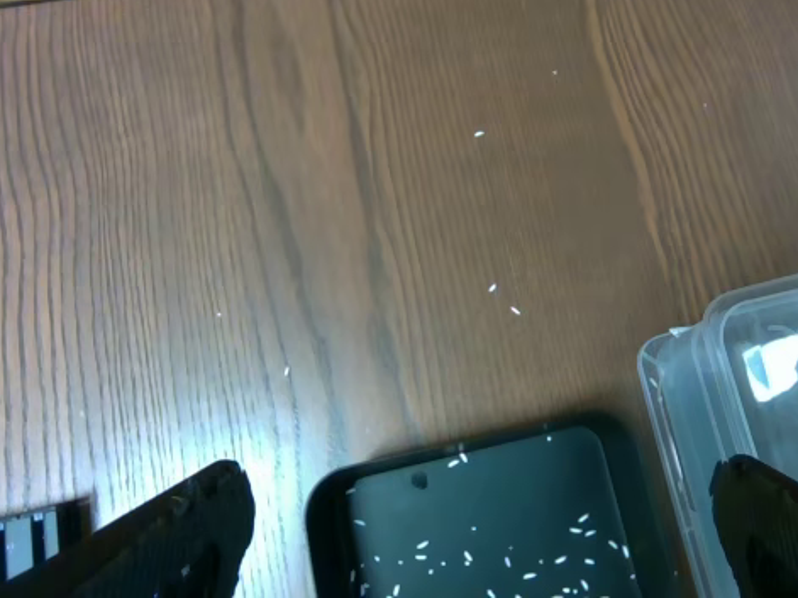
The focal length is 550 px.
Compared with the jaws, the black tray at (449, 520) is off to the left.
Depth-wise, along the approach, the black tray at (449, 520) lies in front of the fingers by 16 centimetres.
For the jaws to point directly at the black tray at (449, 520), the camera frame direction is down.
